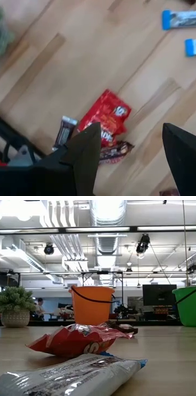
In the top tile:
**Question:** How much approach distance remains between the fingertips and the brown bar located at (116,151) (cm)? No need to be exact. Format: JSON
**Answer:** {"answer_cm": 18}

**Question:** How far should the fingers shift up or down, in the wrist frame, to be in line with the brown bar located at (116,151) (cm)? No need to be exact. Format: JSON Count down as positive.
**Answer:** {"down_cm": 15}

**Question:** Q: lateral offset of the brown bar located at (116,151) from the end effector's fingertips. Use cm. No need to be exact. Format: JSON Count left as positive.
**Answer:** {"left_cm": 1}

